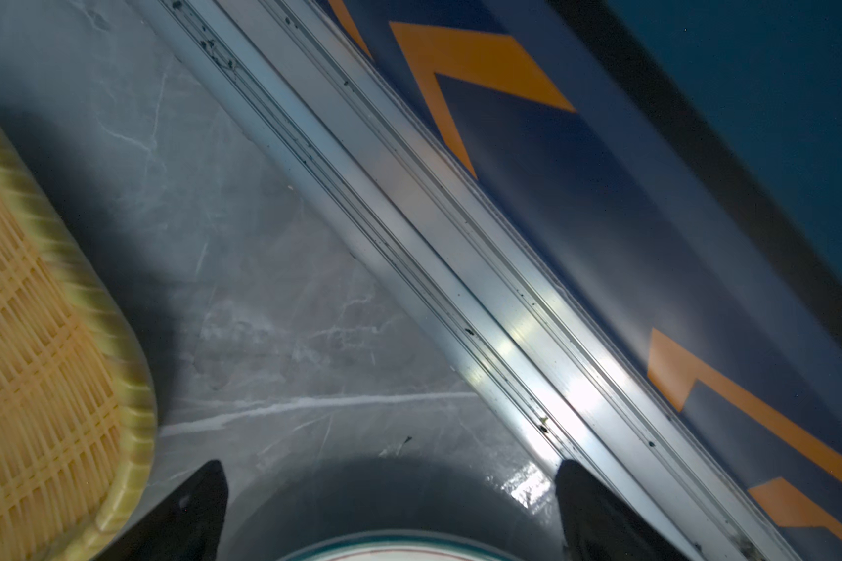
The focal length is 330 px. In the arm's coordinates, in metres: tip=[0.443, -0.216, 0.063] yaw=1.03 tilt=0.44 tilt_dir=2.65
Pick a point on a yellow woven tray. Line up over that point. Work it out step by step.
Yellow woven tray: at (41, 398)
Where the gripper would land: (396, 411)
Error right in the image ≈ -0.147 m
Error up in the image ≈ 0.006 m
Image right, in the arm's axes = (cos(yaw), sin(yaw)) = (cos(1.03), sin(1.03)) = (0.515, 0.857)
Image up, in the arm's axes = (-sin(yaw), cos(yaw)) = (-0.857, 0.515)
Move = error right × image right + error up × image up = -0.147 × (0.515, 0.857) + 0.006 × (-0.857, 0.515) = (-0.081, -0.123) m
Target = tip + move = (0.443, -0.216) + (-0.081, -0.123) = (0.362, -0.339) m
Distance to move = √((-0.081)² + (-0.123)²) = 0.147 m
Lined up before moving (within 0.02 m)? 0.147 ≥ 0.02, so no
